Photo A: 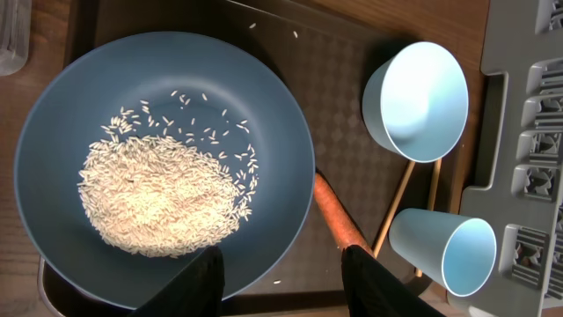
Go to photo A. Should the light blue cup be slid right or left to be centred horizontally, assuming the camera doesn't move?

left

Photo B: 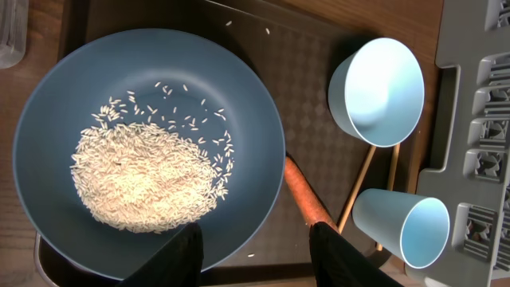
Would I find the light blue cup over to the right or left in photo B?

right

